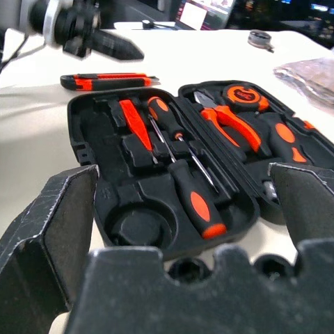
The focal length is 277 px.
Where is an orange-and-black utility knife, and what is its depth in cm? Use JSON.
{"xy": [110, 82], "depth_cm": 42.2}
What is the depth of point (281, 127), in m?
0.338
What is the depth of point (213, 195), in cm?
25.8
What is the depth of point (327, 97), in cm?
44.3
